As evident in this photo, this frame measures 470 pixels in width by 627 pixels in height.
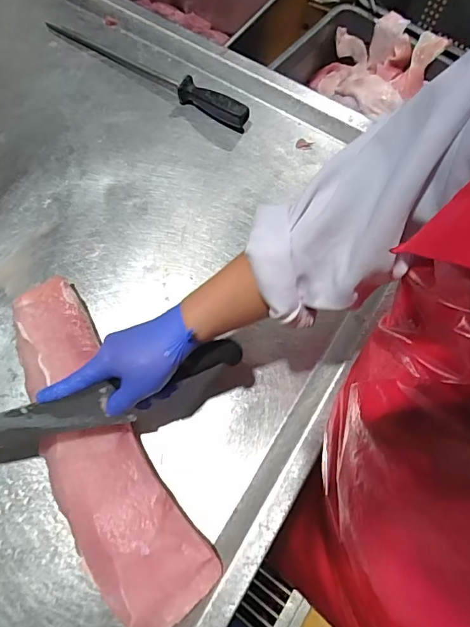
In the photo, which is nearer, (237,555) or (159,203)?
(237,555)

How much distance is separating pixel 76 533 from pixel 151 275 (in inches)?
12.55

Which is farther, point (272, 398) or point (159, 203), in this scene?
point (159, 203)

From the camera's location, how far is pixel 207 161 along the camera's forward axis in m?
0.67

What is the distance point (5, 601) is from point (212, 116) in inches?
27.22

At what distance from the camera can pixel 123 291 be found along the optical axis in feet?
1.97

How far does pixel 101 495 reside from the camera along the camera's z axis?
0.48 metres

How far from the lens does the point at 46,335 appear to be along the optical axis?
0.53 metres

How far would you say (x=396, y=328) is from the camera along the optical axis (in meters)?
0.43

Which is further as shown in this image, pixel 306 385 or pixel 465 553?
pixel 306 385

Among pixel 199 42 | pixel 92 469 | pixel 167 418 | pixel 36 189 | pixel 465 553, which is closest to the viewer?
pixel 465 553

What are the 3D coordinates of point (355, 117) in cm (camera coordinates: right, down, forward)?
(19.1, -31.4, 68.9)

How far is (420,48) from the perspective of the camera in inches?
35.69

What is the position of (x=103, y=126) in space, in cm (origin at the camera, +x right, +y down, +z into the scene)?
(-21.0, -30.0, 66.9)

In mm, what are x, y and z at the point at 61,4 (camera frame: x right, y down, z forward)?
(-310, -554, 729)

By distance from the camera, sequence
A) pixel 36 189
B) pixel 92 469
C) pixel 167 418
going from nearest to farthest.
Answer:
pixel 92 469 → pixel 167 418 → pixel 36 189

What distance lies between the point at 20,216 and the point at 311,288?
46.0cm

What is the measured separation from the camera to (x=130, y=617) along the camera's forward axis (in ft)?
1.50

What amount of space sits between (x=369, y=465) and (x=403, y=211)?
0.645ft

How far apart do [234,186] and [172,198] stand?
97 mm

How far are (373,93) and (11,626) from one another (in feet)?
3.38

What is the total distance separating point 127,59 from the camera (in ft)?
2.29

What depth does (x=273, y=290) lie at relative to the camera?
38.8cm
